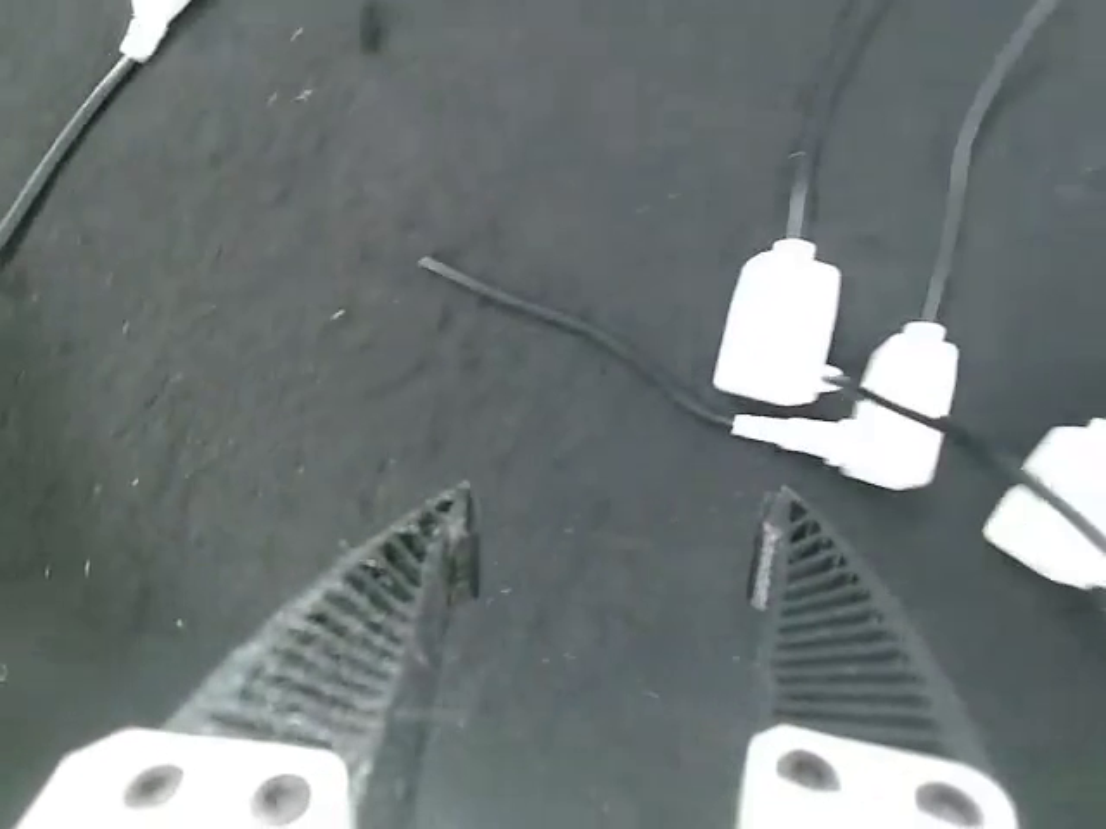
Compared with the spot now at the image centre, does the white connector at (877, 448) slip out of the picture earlier or later when the camera turns left? earlier
Would swinging the camera left bring the white connector closer to the middle of the image? no
